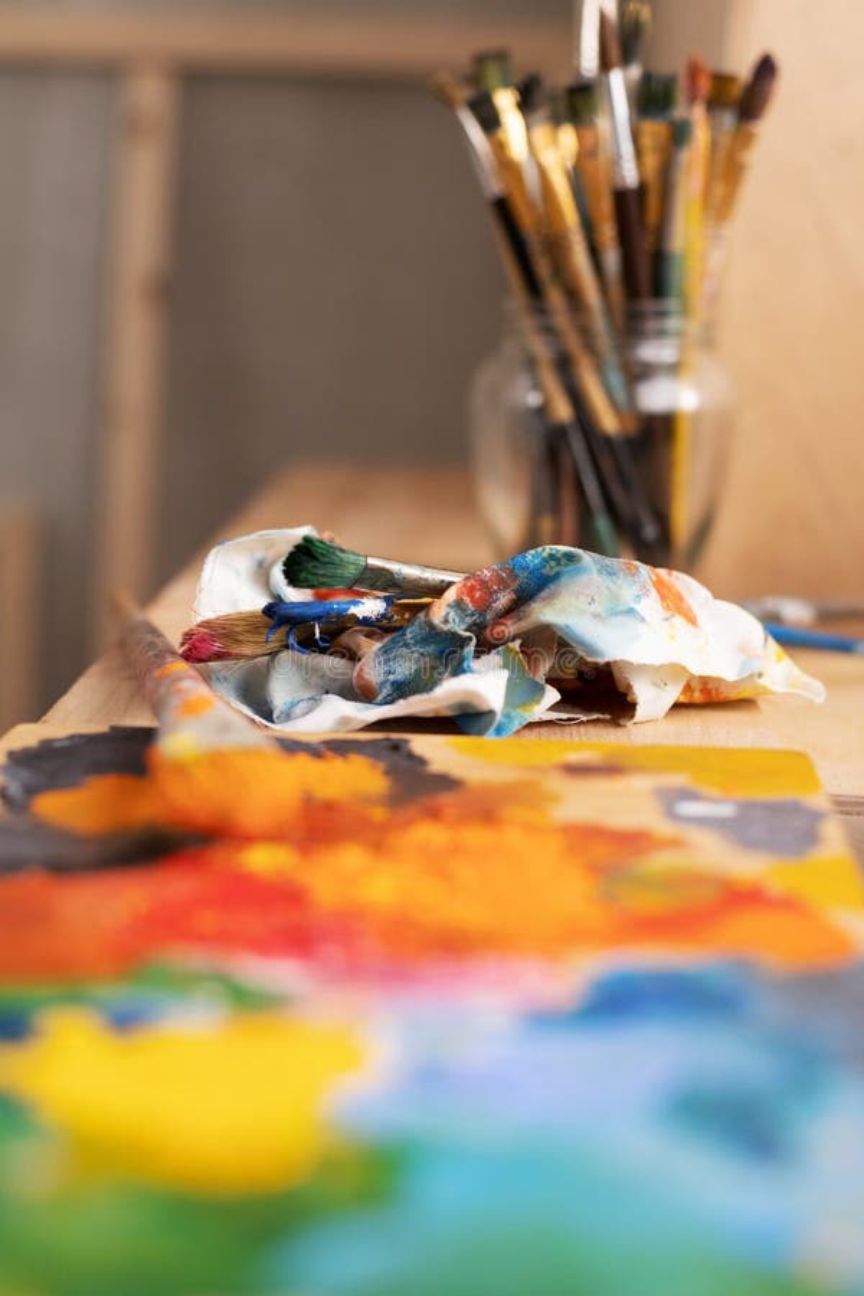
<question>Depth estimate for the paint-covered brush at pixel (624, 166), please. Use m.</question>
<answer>approx. 1.077 m</answer>
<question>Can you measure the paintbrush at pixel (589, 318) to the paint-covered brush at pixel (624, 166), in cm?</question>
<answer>approx. 6.7 cm</answer>
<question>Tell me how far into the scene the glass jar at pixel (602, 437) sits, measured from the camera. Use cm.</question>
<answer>approx. 109.6 cm</answer>
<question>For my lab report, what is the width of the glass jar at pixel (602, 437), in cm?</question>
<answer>approx. 11.2 cm</answer>
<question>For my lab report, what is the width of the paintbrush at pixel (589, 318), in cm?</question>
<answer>approx. 1.0 cm</answer>
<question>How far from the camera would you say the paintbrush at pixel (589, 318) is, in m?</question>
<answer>approx. 1.103 m</answer>
